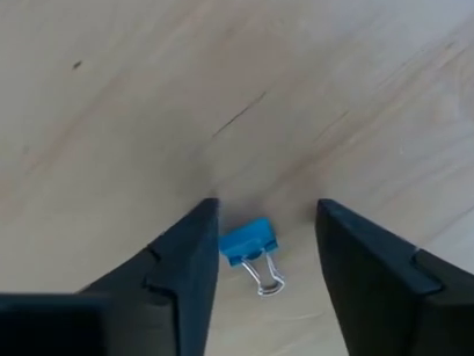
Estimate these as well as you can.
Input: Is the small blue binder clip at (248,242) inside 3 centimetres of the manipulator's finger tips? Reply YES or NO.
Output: YES.
